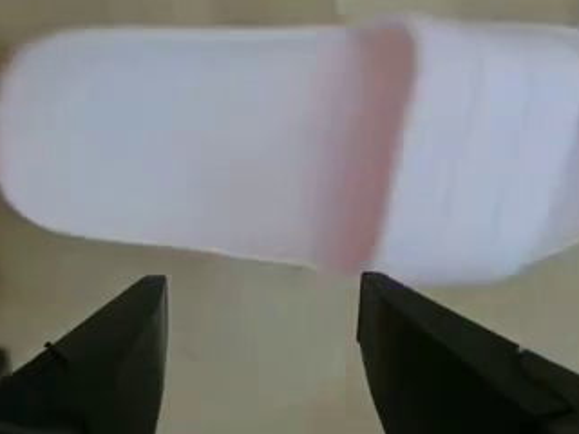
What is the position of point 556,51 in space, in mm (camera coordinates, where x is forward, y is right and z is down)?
(227, 96, -61)

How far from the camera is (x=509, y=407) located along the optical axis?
2.58 inches

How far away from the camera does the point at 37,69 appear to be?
7.34 inches

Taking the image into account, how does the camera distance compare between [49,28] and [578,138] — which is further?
[578,138]

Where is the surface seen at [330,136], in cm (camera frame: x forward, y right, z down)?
(21.9, 1.4, -3.0)

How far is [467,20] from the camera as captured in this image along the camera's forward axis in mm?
253

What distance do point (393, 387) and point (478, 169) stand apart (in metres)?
0.138

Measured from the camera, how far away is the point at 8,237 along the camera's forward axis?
0.235 meters

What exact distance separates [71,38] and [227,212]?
0.083m

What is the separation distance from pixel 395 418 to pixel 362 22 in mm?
186

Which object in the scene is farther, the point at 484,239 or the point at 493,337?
the point at 484,239

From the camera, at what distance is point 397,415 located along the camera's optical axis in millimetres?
92

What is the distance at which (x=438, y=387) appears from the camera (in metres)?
0.079

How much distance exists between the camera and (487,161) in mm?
215

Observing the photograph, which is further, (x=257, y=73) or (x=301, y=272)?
(x=301, y=272)

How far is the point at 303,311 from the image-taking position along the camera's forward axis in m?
0.279

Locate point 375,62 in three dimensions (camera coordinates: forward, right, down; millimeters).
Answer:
(214, 30, -56)

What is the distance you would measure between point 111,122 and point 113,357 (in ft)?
0.477

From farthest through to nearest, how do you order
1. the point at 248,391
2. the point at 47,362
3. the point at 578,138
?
1. the point at 248,391
2. the point at 578,138
3. the point at 47,362

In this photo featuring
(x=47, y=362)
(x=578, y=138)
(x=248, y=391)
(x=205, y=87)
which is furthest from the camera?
(x=248, y=391)

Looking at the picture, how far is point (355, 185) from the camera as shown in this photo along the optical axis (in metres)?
0.225

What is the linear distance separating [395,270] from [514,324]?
11.3cm

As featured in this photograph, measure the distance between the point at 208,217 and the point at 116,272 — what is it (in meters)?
0.061
